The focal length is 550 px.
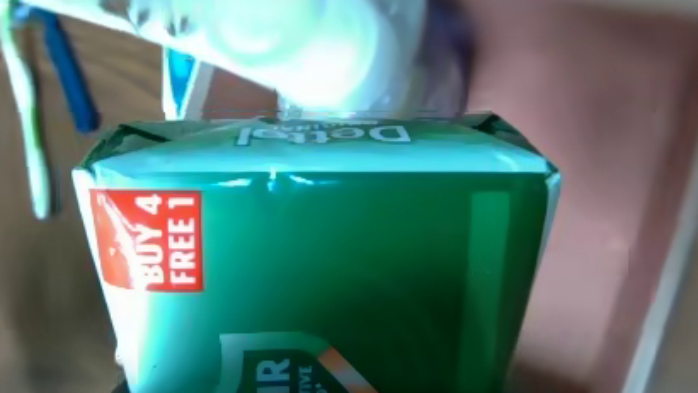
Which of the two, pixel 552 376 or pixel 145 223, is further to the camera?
pixel 552 376

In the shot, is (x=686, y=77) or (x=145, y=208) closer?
(x=145, y=208)

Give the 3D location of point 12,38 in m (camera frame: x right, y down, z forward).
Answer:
(-0.246, -0.116, 0.390)

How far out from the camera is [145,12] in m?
0.150

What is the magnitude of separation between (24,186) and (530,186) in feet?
1.374

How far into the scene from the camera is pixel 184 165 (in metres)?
0.059

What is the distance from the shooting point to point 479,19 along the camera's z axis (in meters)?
0.284

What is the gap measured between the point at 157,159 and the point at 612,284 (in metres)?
0.242

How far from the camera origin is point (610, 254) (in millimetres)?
254

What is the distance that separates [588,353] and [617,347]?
0.040 feet

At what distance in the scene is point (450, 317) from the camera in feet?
0.215

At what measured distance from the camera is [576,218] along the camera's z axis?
0.261 metres

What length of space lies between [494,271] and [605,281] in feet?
0.711

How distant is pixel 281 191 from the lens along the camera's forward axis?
0.194 ft

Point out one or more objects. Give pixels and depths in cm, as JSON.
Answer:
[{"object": "bottle", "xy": [312, 41], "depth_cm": 16.8}, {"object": "green soap pack", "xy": [329, 303], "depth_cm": 6.4}]

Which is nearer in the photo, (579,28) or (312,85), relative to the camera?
(312,85)

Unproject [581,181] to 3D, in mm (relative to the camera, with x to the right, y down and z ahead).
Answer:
(108, -7, 261)

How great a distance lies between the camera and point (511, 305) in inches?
2.60
